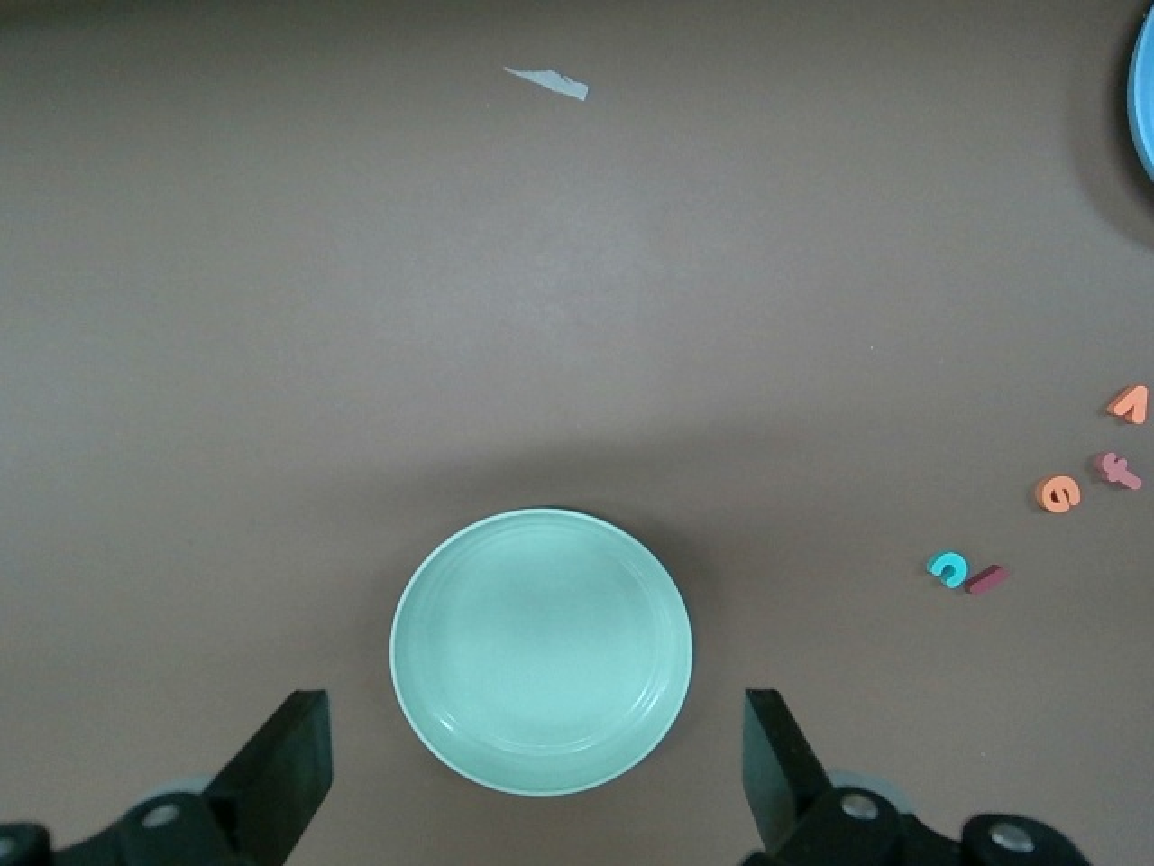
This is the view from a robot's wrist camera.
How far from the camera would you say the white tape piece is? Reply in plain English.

Its depth is about 0.437 m.

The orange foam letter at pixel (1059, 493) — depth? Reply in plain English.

0.469 m from the camera.

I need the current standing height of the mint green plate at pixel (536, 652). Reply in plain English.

Its top is 0.022 m up.

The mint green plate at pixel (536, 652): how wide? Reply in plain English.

The mint green plate at pixel (536, 652): about 0.196 m.

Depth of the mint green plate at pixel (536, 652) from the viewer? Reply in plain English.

0.477 m.

